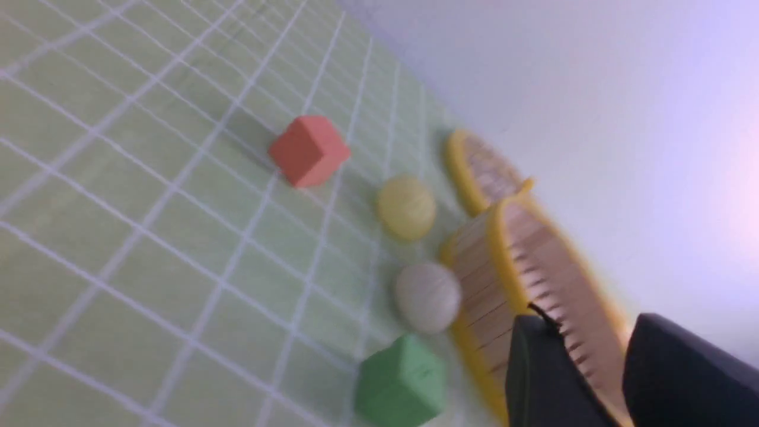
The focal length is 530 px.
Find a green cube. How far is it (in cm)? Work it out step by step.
Location: (401, 377)
Endpoints: (358, 380), (444, 380)
Span in the image = 444 - 358 = 86 px
True span ≈ 4.8 cm
Depth = focal length * true span / span in the image = 530 * 4.8 / 86 = 29.6 cm
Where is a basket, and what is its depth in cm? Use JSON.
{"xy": [499, 271], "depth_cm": 40.2}
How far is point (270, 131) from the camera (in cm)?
38.9
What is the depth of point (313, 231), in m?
0.354
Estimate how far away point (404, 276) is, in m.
0.376
